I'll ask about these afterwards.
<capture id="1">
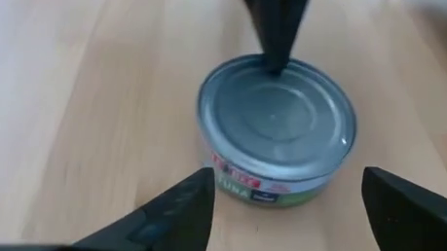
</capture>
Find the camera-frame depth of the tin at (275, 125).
16.6 centimetres.
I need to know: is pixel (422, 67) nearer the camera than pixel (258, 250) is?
No.
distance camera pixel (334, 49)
26.8 centimetres.
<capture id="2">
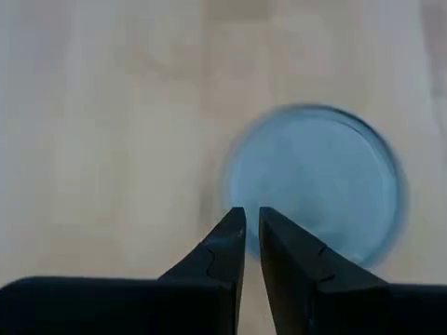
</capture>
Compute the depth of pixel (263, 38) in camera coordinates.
20.0 centimetres.
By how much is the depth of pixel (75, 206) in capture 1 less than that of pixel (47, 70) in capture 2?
3.2 centimetres.
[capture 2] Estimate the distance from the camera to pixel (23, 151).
19.4 centimetres.
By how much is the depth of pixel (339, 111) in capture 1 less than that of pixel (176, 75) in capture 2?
2.7 centimetres.
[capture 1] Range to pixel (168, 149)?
19.7 centimetres.
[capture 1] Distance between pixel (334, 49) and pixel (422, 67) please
8.0 centimetres.
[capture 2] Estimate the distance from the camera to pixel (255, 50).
19.9 centimetres.
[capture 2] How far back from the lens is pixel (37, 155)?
19.3 centimetres.
